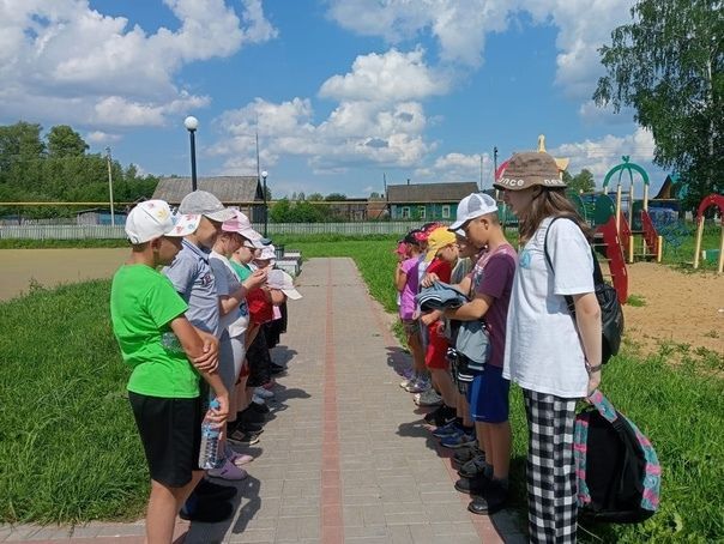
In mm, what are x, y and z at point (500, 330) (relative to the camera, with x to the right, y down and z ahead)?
(795, 334, 3535)

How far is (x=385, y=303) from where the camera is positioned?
12438mm

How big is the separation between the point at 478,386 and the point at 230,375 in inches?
62.0

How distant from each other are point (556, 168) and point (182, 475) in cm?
217

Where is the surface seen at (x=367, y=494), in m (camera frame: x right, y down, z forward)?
(0.03, 1.40, 3.89)

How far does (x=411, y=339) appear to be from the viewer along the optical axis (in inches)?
233

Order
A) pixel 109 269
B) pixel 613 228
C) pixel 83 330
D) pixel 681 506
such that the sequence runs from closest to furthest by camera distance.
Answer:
1. pixel 681 506
2. pixel 83 330
3. pixel 613 228
4. pixel 109 269

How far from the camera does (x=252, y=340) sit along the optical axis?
5234 mm

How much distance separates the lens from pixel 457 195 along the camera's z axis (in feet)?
233

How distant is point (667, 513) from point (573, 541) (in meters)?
0.79

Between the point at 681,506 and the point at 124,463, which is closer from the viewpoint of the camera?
the point at 681,506

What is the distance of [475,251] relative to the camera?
3.83m

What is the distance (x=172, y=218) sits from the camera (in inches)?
112

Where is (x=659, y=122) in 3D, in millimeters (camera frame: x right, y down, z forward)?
(14520, -7275, 30016)

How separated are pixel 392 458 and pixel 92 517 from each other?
2.00 meters

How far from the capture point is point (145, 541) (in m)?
3.23

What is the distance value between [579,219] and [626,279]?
10.0 m

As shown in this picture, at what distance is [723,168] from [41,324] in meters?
31.9

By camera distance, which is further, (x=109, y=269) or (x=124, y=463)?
(x=109, y=269)

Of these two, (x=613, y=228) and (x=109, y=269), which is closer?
(x=613, y=228)

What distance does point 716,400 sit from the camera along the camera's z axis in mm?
5027

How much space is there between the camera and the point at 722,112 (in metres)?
29.4

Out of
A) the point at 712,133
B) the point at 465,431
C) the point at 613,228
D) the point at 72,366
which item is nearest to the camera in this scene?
the point at 465,431
